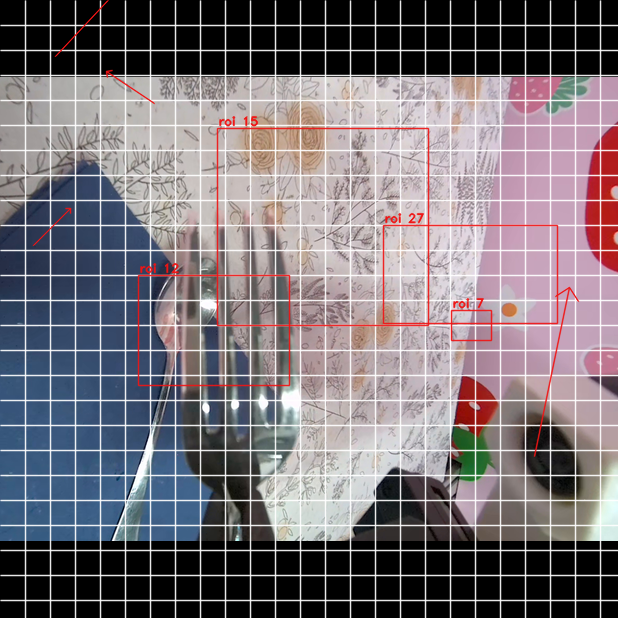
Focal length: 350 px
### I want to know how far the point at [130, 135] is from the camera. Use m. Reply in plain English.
0.14 m from the camera.

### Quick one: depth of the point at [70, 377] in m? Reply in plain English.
0.13 m, roughly.

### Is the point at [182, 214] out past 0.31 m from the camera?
Nope.

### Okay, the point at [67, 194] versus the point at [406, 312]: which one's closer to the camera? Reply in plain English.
That would be the point at [67, 194].

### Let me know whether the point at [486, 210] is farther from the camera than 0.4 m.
Yep.

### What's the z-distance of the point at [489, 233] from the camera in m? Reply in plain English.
That's 0.59 m.

